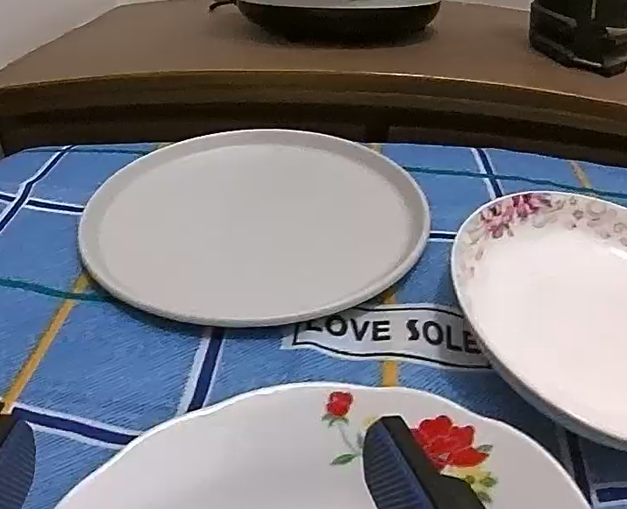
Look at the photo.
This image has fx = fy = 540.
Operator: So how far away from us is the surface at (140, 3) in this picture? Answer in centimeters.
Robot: It's about 73.5 cm away.
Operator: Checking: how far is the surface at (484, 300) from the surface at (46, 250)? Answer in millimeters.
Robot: Around 241 mm.
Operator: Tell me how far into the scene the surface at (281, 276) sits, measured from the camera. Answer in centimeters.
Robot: It's 27.1 cm away.
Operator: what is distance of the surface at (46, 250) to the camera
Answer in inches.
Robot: Estimated at 11.3 in.
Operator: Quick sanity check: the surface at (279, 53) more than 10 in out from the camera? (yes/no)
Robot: yes
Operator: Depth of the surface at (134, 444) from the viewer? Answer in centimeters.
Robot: Around 15.4 cm.
